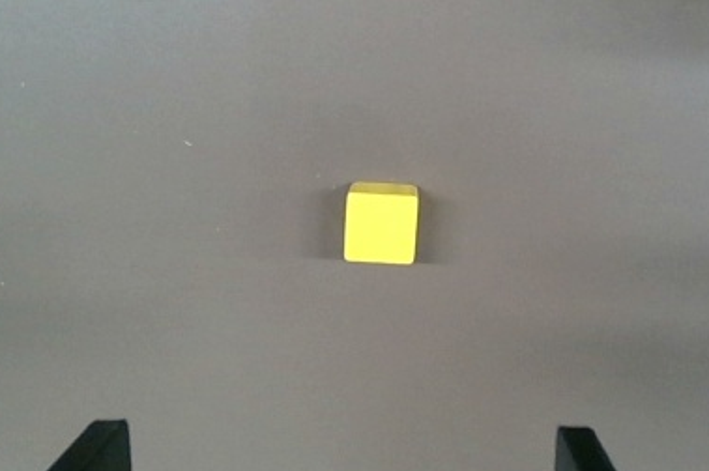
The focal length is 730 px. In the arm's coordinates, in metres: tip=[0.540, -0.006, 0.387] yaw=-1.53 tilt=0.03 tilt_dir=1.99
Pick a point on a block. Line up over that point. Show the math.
Block: pixel (378, 223)
Going straight down, the gripper lands at: (389, 205)
Offset right in the picture: about -0.008 m
Offset up in the picture: about -0.013 m
Picture right, in the arm's axes = (cos(yaw), sin(yaw)) = (cos(-1.53), sin(-1.53)) = (0.041, -0.999)
Picture up, in the arm's axes = (-sin(yaw), cos(yaw)) = (0.999, 0.041)
Move = offset right * picture right + offset up * picture up = -0.008 * (0.041, -0.999) + (-0.013) * (0.999, 0.041) = (-0.013, 0.007) m
Goal = tip + move = (0.540, -0.006) + (-0.013, 0.007) = (0.527, 0.001) m
Distance to move = sqrt((-0.013)^2 + 0.007^2) = 0.015 m
Lined up already (within 0.02 m)? 0.015 < 0.02, so yes
